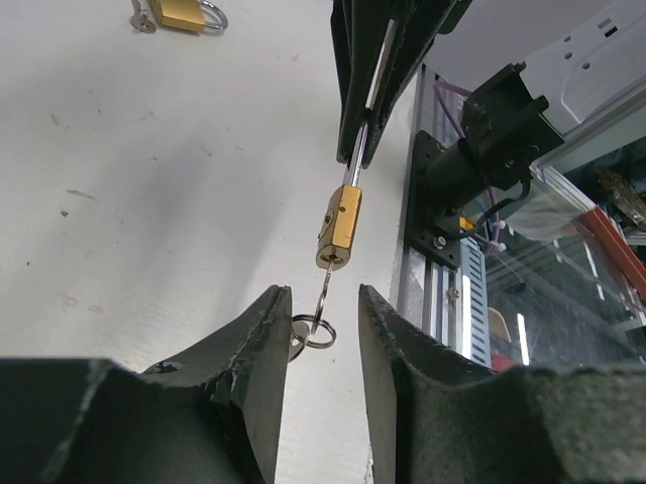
Prompt: Need to know the nearer one: the spot at <434, 280> or the spot at <132, 284>.
Response: spot at <132, 284>

Prompt: Which is nearest the camera out of the spot at <216, 171> and the spot at <239, 15>?
Response: spot at <216, 171>

Prompt: whats closer to the camera the spot at <472, 350> or the spot at <348, 334>
Response: spot at <348, 334>

Prompt: If you stretched a string from the spot at <132, 284> straight to the spot at <237, 213>, how long would it be, in centimetres? Digits only.
Response: 9.3

Prompt: i need the depth for the spot at <237, 213>
[centimetres] Digits only.
Response: 29.2

